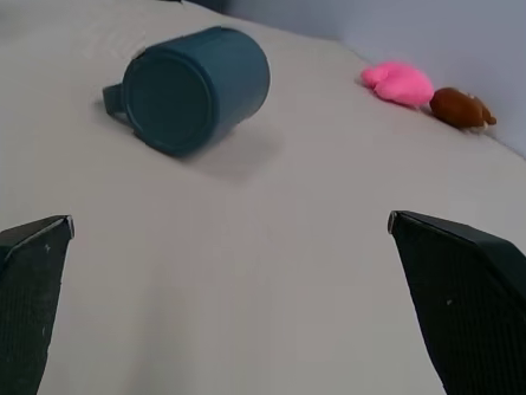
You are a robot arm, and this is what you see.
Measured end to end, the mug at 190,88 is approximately 0.113 meters.
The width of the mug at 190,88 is 0.072 meters.
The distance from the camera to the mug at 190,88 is 0.297 meters.
